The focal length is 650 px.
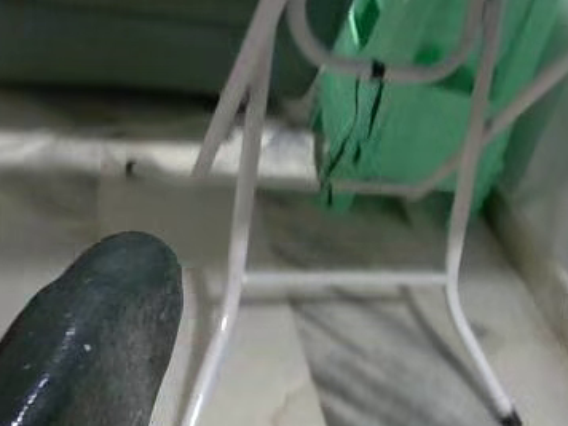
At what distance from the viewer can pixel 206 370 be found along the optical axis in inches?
33.29

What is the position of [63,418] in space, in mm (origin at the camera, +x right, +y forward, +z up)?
(-21, 63, -19)

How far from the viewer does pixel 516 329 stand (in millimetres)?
1110

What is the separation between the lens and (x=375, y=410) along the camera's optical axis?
0.924 m

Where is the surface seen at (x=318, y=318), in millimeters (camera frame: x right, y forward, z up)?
(57, 1026, -167)

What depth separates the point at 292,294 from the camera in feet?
3.445

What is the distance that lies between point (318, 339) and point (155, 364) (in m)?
0.922

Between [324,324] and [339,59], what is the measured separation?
41.9 centimetres

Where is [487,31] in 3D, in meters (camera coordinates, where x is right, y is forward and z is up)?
(0.275, 0.852, 0.245)

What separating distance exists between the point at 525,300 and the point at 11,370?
1.210 m

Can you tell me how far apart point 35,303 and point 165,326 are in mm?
22

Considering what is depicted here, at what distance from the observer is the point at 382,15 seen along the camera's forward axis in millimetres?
1073

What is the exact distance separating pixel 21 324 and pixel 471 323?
1.097m

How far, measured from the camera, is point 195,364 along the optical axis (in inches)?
35.78

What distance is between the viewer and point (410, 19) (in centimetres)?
101.8

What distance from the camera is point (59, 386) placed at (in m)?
0.063

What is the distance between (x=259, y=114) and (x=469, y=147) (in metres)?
0.312

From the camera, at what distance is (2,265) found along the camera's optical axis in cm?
96.4
